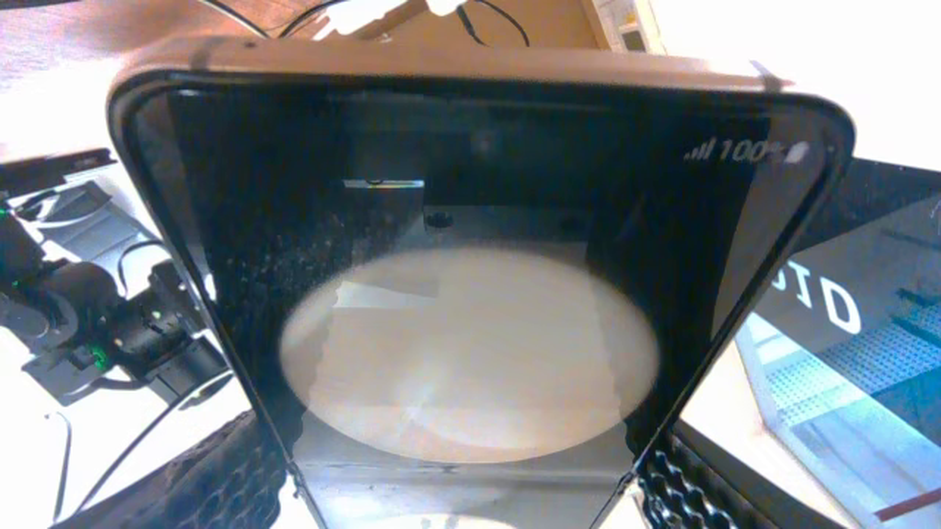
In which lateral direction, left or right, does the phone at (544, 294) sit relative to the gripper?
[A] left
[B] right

B

